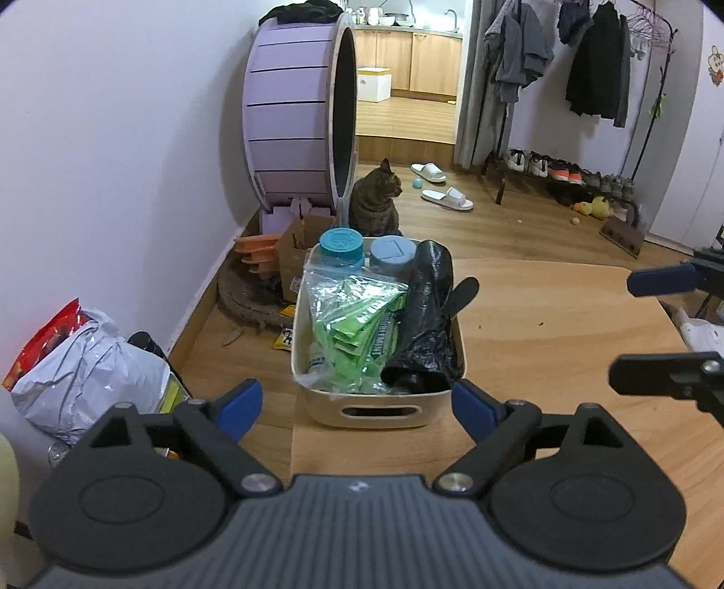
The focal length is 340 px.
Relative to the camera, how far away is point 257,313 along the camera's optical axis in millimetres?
1032

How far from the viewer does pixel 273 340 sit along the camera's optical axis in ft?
3.34

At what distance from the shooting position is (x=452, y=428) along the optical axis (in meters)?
0.29

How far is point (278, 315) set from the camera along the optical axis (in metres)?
1.03

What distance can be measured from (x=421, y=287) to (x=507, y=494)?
22.9cm

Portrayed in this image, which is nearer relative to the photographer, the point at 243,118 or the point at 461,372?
the point at 461,372

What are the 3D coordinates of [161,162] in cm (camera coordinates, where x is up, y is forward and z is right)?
(36.4, 70.8, -50.9)

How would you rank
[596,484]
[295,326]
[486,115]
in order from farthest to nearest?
[486,115] > [295,326] > [596,484]

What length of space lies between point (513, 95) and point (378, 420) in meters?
1.74

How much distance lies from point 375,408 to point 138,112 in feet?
2.63

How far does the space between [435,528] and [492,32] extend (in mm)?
1851

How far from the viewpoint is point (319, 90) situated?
0.82 metres

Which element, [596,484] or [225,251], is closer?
[596,484]

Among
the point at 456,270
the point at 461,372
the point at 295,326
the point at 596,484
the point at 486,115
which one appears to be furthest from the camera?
the point at 486,115

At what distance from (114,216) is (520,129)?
6.783 ft

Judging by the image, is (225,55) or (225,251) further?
(225,251)

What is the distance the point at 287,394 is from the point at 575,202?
6.410 ft

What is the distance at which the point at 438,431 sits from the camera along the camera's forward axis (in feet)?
0.93

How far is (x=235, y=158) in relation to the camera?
111.4 cm

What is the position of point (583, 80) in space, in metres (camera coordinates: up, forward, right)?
(1.229, 1.233, 1.240)

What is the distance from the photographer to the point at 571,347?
0.35m

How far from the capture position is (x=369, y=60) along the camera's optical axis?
108.20 inches

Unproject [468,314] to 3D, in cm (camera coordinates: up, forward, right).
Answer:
(-1.3, 38.9, 13.1)
